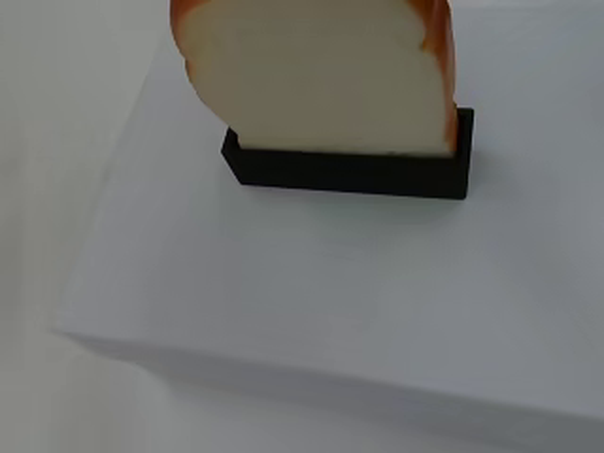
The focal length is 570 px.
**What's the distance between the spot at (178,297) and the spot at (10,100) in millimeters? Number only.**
362

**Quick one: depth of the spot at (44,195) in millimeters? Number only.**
482

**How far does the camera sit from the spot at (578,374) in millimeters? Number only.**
241

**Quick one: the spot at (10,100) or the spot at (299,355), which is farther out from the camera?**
spot at (10,100)

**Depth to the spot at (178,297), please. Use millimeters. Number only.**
294

